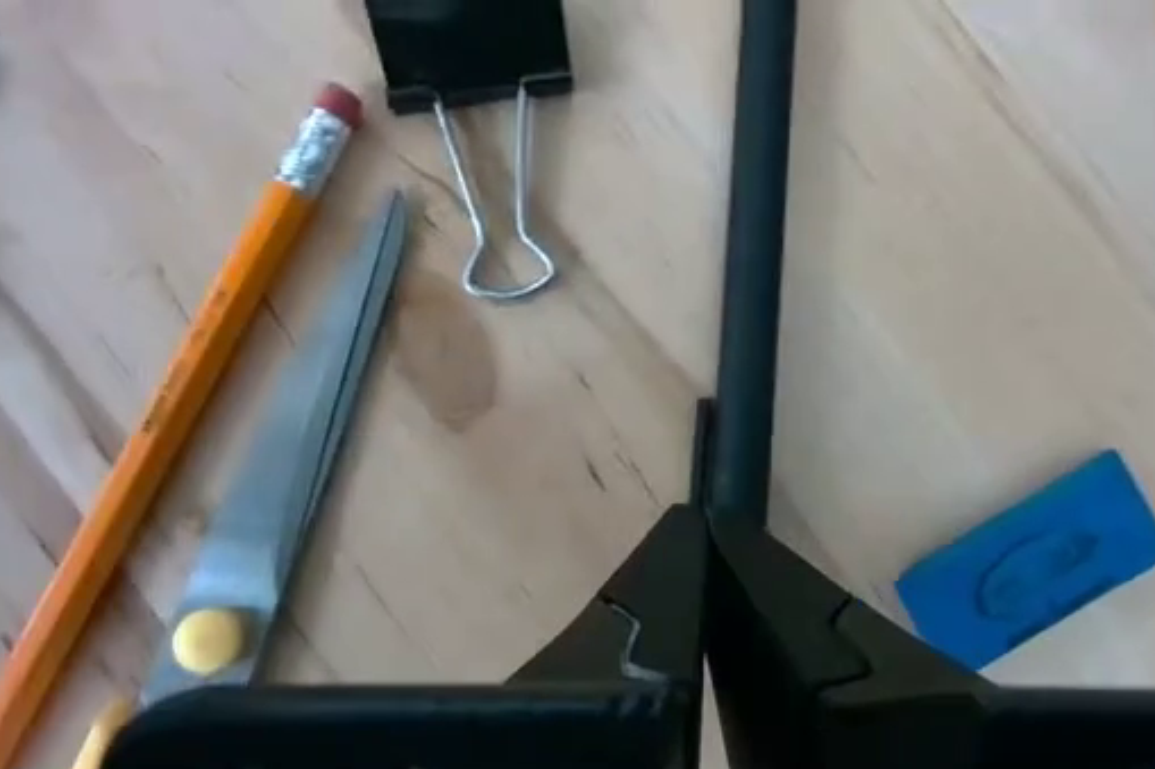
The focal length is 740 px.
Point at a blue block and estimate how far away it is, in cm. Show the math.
Position in the image: (1035, 563)
Edges: (998, 513), (1061, 618)
Size in pixels = sqrt((1061 - 998)**2 + (618 - 513)**2) = 122 px
Actual size ~ 2.1 cm
Depth = focal length * actual size / size in pixels = 740 * 2.1 / 122 = 12.7 cm
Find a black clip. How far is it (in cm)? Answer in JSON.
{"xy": [470, 46], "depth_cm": 12.4}
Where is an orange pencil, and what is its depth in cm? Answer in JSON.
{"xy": [189, 389], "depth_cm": 12.0}
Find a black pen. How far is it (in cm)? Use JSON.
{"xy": [756, 250], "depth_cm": 12.4}
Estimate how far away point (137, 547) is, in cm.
12.1
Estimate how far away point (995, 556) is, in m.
0.125
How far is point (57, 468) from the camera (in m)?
0.121
